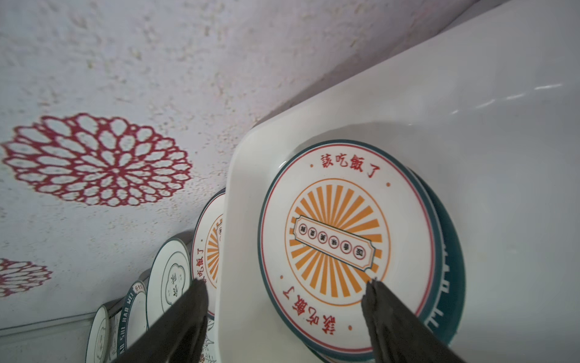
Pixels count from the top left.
- the sunburst plate at 341,245 depth value: 197 mm
- nearer item, pixel 468,269 vs pixel 126,203: Pixel 468,269
- pixel 417,311 depth (from camera): 147 mm
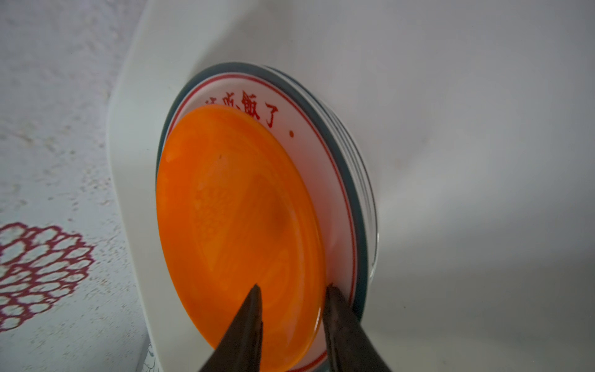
- the plain orange plate at 238,225 depth value: 135 mm
- nearer item, pixel 230,198 vs pixel 431,117: Pixel 431,117
- pixel 228,187 depth (from camera): 136 mm
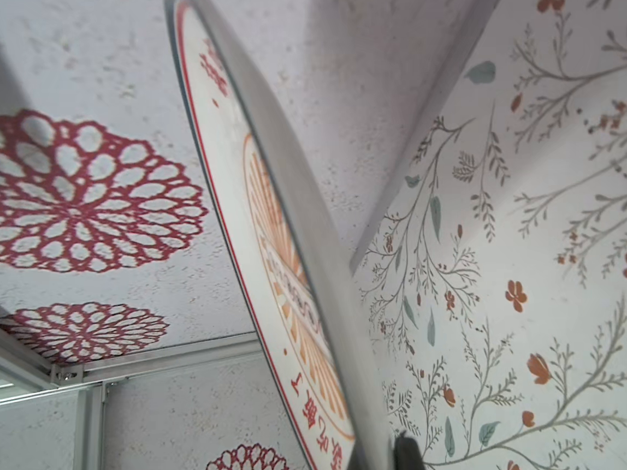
- pixel 524,404 depth value: 193 mm
- nearer item, pixel 397,58 vs pixel 608,218: Pixel 608,218
- pixel 300,28 depth (from camera): 261 mm
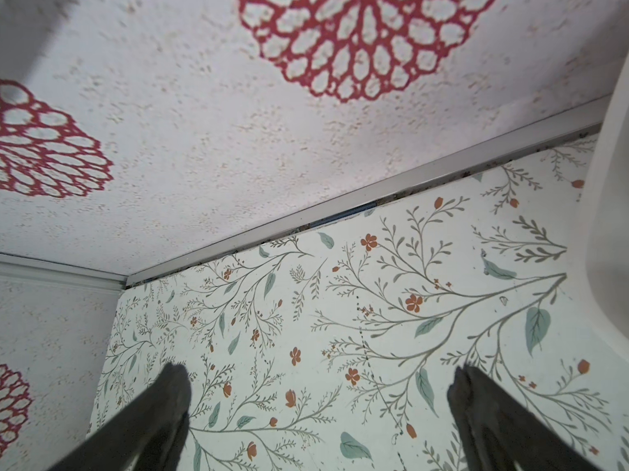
- the red-medallion wall at 190,135 depth value: 279 mm
- nearer item, pixel 282,242 vs pixel 381,365: Pixel 381,365
- pixel 289,189 depth (from camera): 371 mm
